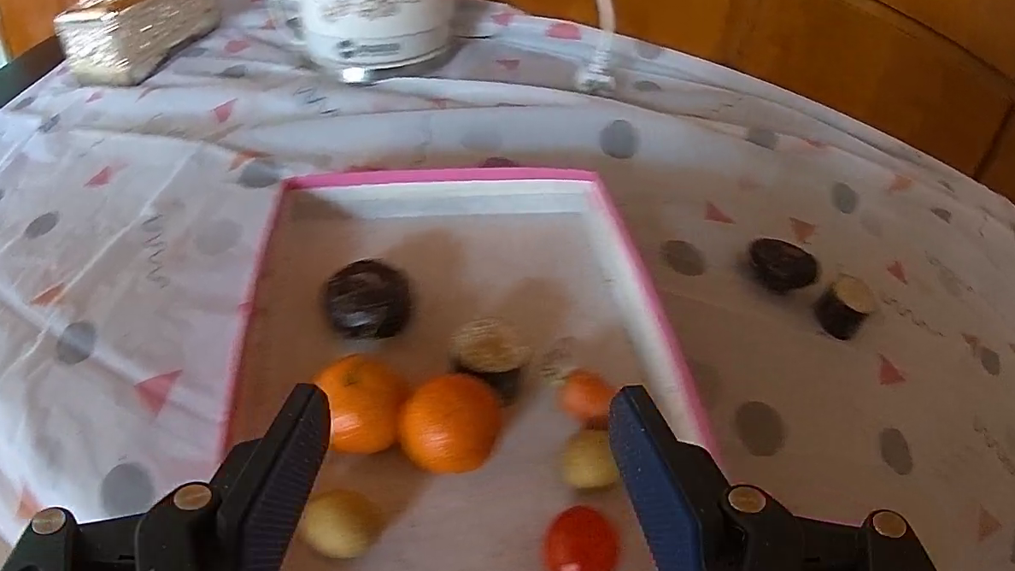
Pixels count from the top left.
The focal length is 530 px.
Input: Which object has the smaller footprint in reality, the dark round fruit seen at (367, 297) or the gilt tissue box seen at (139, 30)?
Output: the dark round fruit
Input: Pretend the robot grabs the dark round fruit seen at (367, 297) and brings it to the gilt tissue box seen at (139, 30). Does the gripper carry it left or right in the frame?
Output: left
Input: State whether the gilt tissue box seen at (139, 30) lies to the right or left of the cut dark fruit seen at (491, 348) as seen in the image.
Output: left
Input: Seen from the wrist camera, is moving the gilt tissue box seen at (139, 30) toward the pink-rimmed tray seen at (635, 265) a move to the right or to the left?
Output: right
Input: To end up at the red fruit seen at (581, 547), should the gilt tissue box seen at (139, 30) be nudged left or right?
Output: right
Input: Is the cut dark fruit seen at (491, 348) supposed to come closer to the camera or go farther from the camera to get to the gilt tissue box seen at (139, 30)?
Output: farther
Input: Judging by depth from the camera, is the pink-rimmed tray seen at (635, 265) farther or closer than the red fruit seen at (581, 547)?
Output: farther
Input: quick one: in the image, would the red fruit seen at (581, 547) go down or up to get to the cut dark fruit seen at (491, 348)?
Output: up
